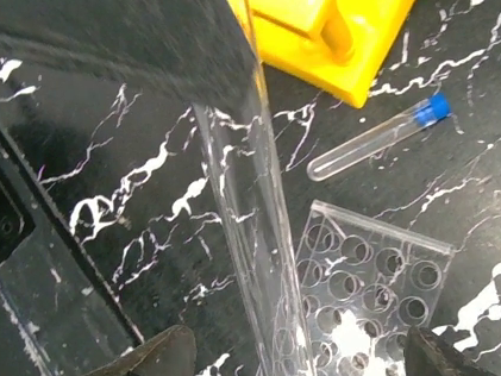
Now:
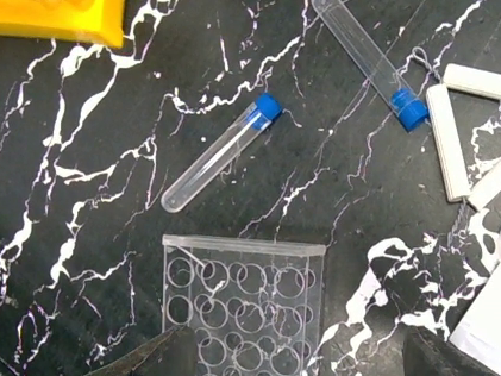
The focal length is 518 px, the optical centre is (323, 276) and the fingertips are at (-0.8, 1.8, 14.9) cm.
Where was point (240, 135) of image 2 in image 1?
[402, 125]
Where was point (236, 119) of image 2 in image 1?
[403, 110]
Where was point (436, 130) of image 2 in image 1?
out of view
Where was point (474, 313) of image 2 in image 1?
out of view
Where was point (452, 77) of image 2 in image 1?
out of view
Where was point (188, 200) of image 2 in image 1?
[332, 173]
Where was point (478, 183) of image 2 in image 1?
out of view
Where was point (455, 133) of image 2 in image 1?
out of view
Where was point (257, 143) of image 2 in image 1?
[415, 138]
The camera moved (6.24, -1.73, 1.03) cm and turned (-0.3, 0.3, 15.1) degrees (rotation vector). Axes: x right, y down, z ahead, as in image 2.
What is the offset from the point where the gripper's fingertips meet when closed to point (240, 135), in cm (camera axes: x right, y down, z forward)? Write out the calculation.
In image 1: (402, 125)
Lens distortion: small
Corrected for the turn = (402, 125) rotated by (0.3, -0.3, -15.1) degrees = (357, 107)
Shift in x = 357 - 240 = 117 px
Pixels from centre = 357 - 323 = 34 px
Depth = (focal length * move right - pixels from centre * move ahead) / shift = (518 * 6.24 - 34 * 1.03) / 117 = (3232.32 - 35.02) / 117 = 3197.3 / 117 = 27.3 cm
Right of the camera = (x - centre x) * depth / focal length = (240 - 323) * 27.3 / 518 = -4.4 cm
Down from the camera = (y - centre y) * depth / focal length = (135 - 276) * 27.3 / 518 = -7.4 cm
From the fingertips = (right, down, depth) - fingertips = (-4.4, -7.4, 27.3) - (-0.8, 1.8, 14.9) = (-3.6, -9.2, 12.4) cm
Between the fingers? no
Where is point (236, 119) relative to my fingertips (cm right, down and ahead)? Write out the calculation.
In image 1: (403, 110)
Lens distortion: small
Corrected for the turn = (403, 110) rotated by (0.3, -0.3, -15.1) degrees = (354, 92)
Shift in x = 354 - 236 = 118 px
Pixels from centre = 354 - 323 = 31 px
Depth = (focal length * move right - pixels from centre * move ahead) / shift = (518 * 6.24 - 31 * 1.03) / 118 = (3232.32 - 31.93) / 118 = 3200.39 / 118 = 27.1 cm
Right of the camera = (x - centre x) * depth / focal length = (236 - 323) * 27.1 / 518 = -4.6 cm
Down from the camera = (y - centre y) * depth / focal length = (119 - 276) * 27.1 / 518 = -8.2 cm
From the fingertips = (right, down, depth) - fingertips = (-4.6, -8.2, 27.1) - (-0.8, 1.8, 14.9) = (-3.8, -10.0, 12.2) cm
Between the fingers? no
